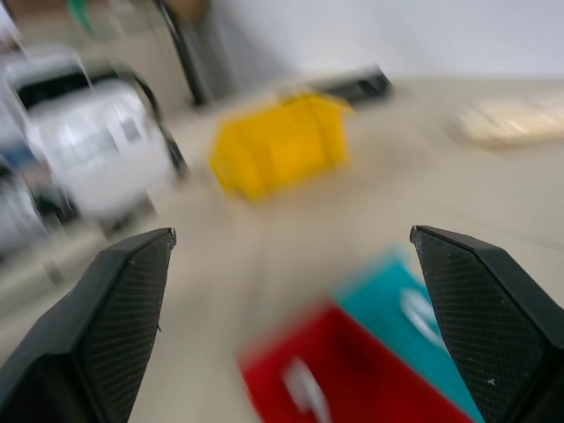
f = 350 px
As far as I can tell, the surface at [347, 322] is 22.1 cm from the camera.
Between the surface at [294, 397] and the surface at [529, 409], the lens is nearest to the surface at [529, 409].
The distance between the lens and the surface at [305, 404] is 20.8 cm.
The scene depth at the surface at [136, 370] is 7.2 cm.
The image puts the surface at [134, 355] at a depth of 7.2 cm.
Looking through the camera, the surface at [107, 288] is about 6.4 cm away.
